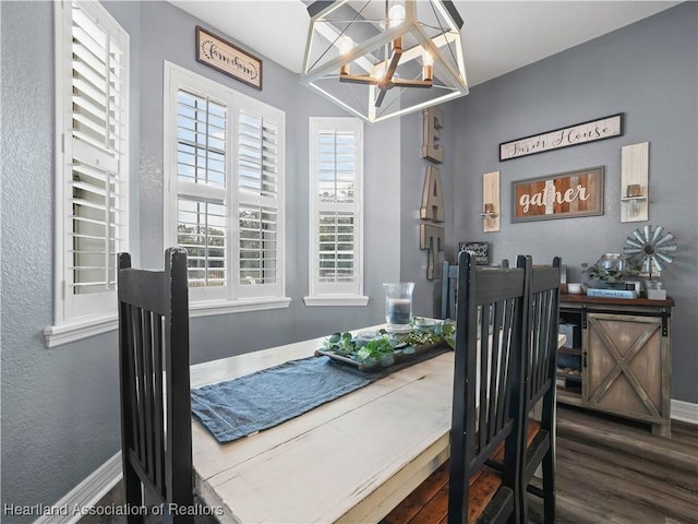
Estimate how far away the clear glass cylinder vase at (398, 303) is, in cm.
182.0
